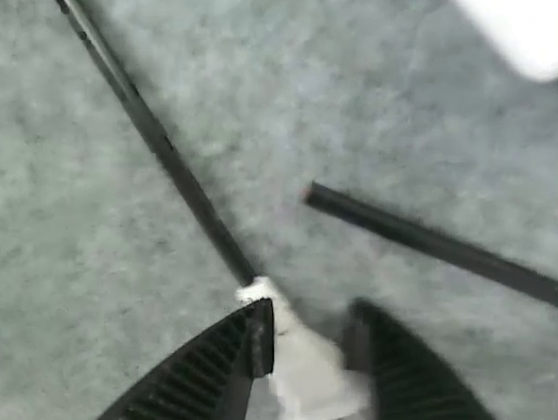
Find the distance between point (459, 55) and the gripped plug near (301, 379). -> 0.081m
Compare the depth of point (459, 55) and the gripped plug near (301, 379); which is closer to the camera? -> point (459, 55)
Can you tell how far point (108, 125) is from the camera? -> 0.123m
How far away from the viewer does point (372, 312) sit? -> 0.117m
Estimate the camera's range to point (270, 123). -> 0.110m
